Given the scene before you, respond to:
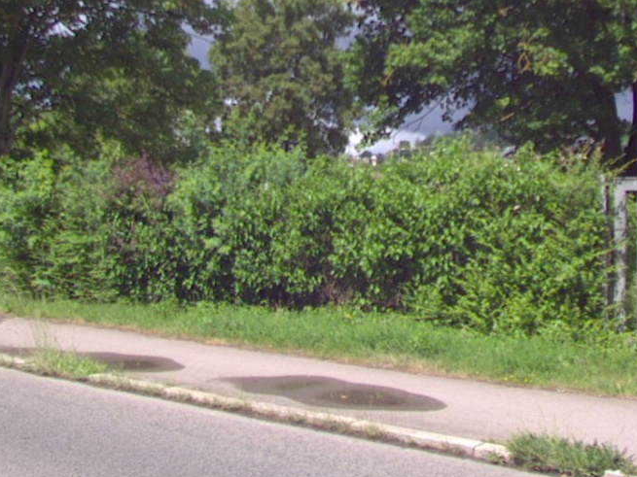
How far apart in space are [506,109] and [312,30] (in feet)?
55.1

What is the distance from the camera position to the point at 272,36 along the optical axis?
3788cm

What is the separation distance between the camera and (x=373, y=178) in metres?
11.5

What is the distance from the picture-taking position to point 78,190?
15.1 metres

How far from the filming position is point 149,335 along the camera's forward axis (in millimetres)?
11645

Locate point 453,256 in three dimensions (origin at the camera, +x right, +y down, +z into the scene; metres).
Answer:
(1.46, 0.19, 10.60)

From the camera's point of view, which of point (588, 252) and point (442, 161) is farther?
point (442, 161)

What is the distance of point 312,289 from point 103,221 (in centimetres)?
375

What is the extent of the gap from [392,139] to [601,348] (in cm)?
1113

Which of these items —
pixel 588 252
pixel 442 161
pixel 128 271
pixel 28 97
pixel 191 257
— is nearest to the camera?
pixel 588 252

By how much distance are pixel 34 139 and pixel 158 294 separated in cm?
1204

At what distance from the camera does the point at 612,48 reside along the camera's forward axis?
1814 centimetres

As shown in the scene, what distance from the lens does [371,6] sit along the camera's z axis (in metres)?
19.4

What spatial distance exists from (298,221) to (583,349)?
4.17 metres

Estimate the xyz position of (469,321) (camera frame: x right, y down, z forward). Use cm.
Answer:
(165, 88, 1079)

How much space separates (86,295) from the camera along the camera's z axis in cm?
1487

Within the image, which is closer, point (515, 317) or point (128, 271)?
point (515, 317)

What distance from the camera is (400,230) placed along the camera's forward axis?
11008 millimetres

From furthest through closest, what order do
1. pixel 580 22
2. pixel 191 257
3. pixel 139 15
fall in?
pixel 139 15
pixel 580 22
pixel 191 257

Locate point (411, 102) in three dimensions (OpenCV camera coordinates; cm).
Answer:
(226, -319, 2338)

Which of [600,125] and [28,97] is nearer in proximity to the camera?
[600,125]

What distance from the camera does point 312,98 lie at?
127 ft

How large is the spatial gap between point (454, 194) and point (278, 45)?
1144 inches
